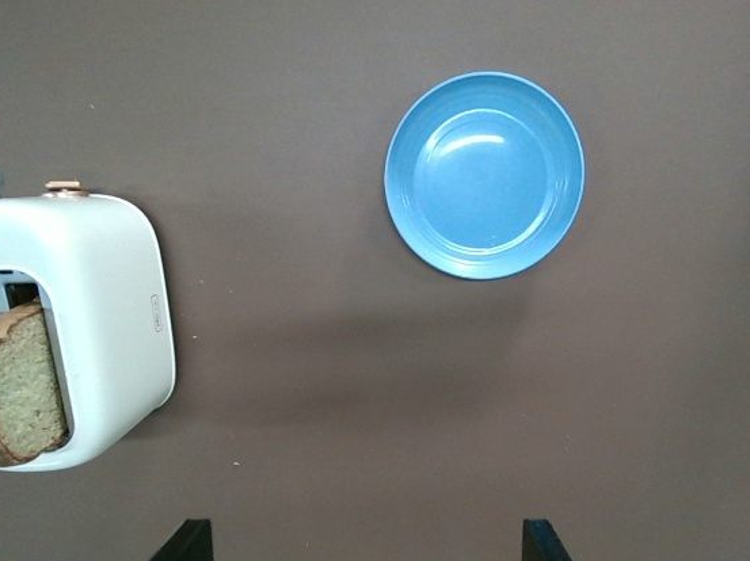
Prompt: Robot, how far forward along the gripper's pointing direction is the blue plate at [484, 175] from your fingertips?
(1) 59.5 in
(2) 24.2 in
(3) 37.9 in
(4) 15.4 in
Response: 4

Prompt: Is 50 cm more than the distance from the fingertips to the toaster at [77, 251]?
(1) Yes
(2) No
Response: 1

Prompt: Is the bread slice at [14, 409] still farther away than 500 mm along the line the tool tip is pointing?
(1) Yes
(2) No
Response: 2

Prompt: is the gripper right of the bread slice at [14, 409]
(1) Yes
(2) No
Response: 1

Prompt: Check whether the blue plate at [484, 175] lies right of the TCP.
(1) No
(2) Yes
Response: 2

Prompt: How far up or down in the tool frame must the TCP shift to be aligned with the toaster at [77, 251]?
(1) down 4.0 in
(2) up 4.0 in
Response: 2

